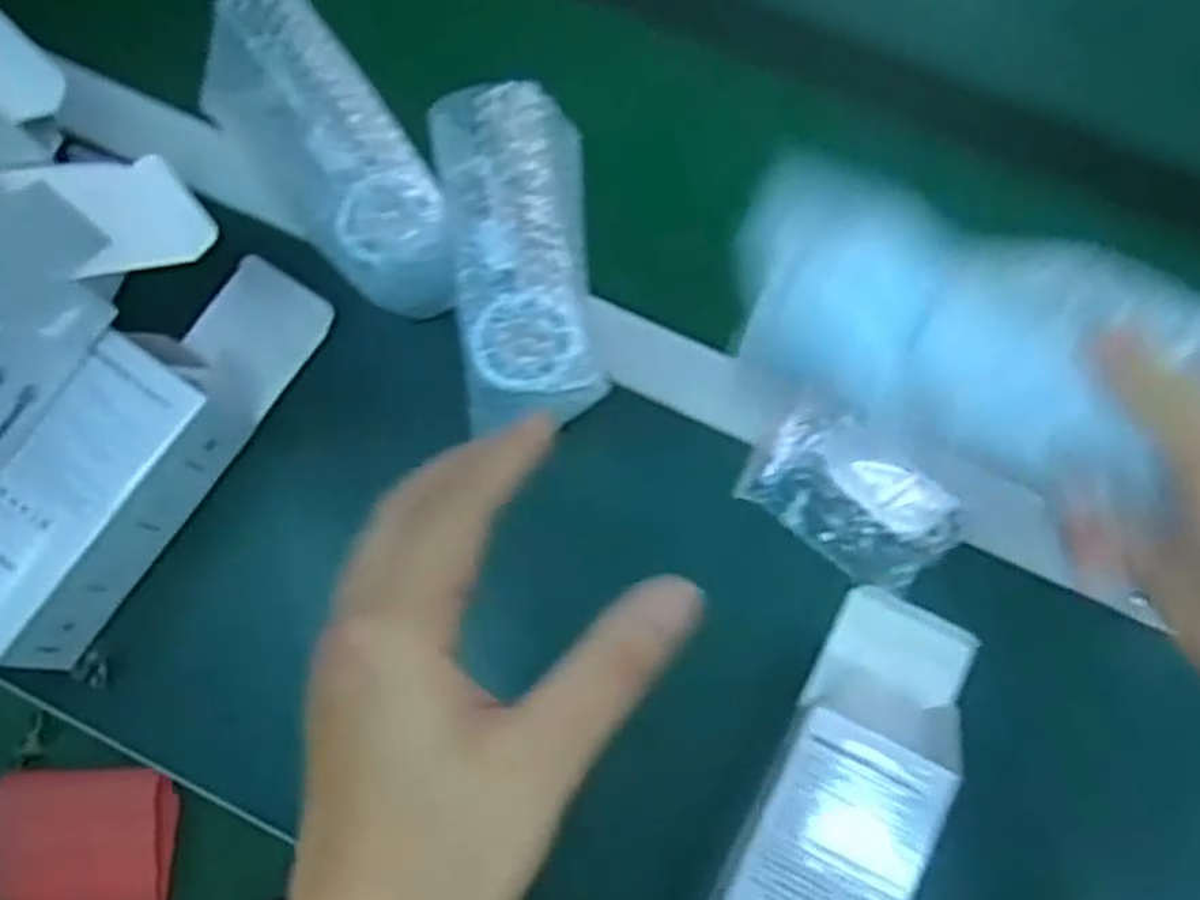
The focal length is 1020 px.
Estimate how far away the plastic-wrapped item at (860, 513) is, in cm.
55.5
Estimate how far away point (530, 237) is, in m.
0.536
